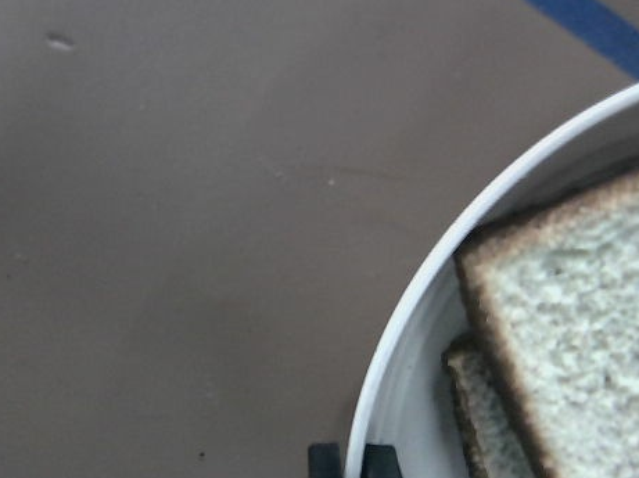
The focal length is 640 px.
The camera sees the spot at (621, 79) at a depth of 7.2 inches.
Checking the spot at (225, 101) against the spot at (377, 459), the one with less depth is the spot at (377, 459).
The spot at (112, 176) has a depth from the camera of 6.9 inches.
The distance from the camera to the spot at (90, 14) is 6.6 inches.
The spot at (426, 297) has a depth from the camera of 6.6 inches.
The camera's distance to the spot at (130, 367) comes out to 7.3 inches.
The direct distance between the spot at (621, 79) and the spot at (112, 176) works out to 5.7 inches.
